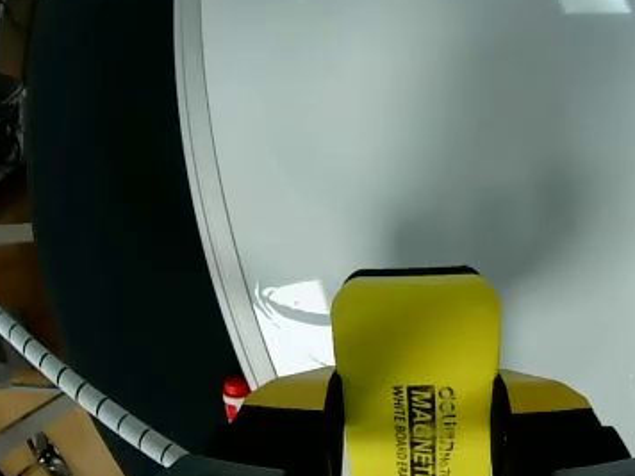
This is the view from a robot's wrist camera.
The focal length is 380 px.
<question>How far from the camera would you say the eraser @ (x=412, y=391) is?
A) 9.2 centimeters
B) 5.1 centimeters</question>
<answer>A)</answer>
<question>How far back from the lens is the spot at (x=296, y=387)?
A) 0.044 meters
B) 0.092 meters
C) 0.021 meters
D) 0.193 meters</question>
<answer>B)</answer>
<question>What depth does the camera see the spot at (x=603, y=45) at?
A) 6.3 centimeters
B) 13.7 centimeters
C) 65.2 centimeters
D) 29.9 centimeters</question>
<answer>B)</answer>
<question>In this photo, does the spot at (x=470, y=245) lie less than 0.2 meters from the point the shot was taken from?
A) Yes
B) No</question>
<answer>A)</answer>
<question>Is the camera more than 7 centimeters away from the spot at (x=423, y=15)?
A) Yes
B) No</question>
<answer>A)</answer>
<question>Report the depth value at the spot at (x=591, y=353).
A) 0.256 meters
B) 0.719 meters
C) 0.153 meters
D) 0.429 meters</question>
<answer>C)</answer>
